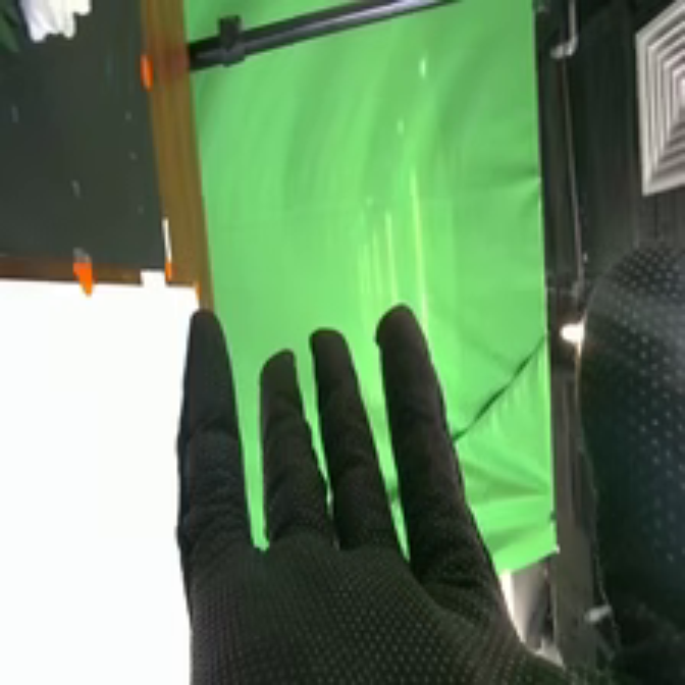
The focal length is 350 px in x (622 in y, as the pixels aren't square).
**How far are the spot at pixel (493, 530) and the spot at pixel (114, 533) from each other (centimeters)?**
139cm.

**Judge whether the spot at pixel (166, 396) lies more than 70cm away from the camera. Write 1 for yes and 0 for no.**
0

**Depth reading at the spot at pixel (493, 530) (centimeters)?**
136cm.

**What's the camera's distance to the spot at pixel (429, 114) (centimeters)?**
135cm.

